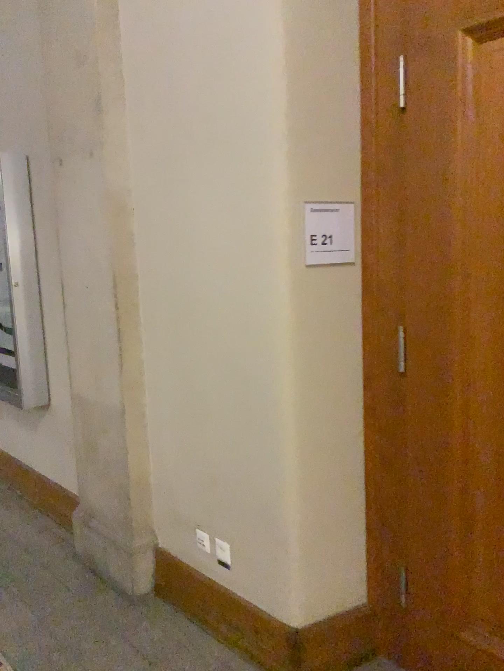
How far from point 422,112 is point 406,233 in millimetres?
380

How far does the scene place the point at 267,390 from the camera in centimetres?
199

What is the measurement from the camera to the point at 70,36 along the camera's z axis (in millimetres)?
2482

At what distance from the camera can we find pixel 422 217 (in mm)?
1806

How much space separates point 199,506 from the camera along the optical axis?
2375mm

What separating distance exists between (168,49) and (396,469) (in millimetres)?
1814

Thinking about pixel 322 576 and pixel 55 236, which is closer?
pixel 322 576

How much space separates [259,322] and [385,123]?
80 cm

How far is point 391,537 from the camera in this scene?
2068 mm

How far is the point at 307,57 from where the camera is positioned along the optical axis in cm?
182

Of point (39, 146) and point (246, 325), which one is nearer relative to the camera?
point (246, 325)

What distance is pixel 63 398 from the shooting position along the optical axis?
327 centimetres

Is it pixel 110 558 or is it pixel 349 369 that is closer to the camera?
pixel 349 369

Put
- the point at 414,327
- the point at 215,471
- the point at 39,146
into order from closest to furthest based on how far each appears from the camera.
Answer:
the point at 414,327, the point at 215,471, the point at 39,146

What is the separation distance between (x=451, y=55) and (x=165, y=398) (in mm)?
1705

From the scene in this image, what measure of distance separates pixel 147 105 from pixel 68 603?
2.26 meters

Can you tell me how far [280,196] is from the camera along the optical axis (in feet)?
6.09

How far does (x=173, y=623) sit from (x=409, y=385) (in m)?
1.49

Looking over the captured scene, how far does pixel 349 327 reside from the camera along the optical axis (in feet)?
6.62

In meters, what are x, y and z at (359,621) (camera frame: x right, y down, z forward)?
(0.42, 1.12, 2.13)

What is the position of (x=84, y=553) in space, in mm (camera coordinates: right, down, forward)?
(-877, 1183, 2926)

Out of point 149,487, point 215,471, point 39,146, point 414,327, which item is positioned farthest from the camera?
point 39,146

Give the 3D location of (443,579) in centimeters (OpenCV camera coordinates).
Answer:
(66, 86, 190)
